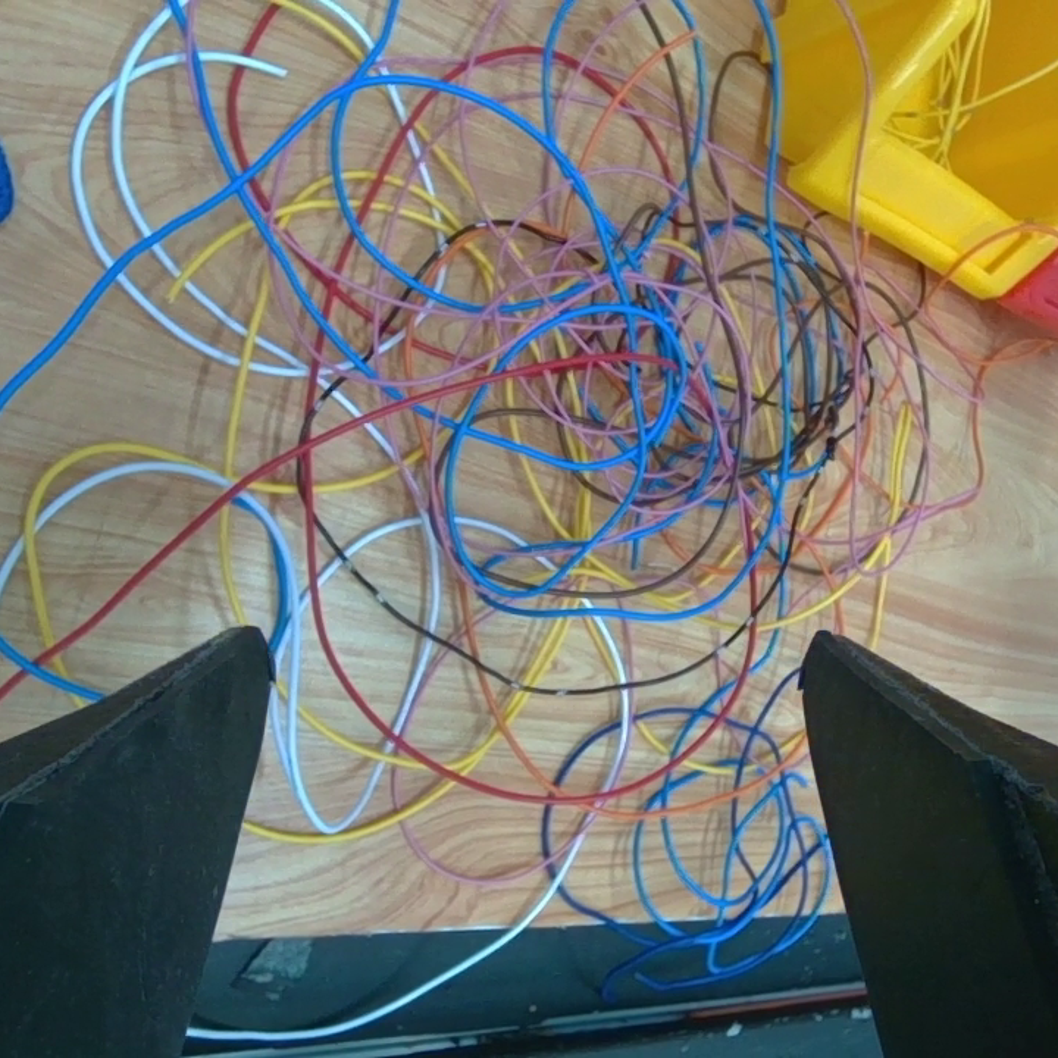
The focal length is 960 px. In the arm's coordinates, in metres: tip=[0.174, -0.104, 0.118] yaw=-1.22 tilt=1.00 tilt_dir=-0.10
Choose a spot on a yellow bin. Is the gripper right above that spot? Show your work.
Yellow bin: pixel (1045, 156)
Spot straight below the gripper: (286, 604)
Gap right in the image ~ 0.268 m
Gap up in the image ~ 0.160 m
Image right, in the arm's axes = (cos(yaw), sin(yaw)) = (cos(-1.22), sin(-1.22)) = (0.344, -0.939)
Image up, in the arm's axes = (-sin(yaw), cos(yaw)) = (0.939, 0.344)
Move = gap right * image right + gap up * image up = 0.268 * (0.344, -0.939) + 0.160 * (0.939, 0.344) = (0.242, -0.197) m
New position = tip + move = (0.174, -0.104) + (0.242, -0.197) = (0.416, -0.301) m
Distance to move = sqrt(0.242**2 + (-0.197)**2) = 0.312 m
Lined up (within 0.02 m)? 0.312 >= 0.02, so no
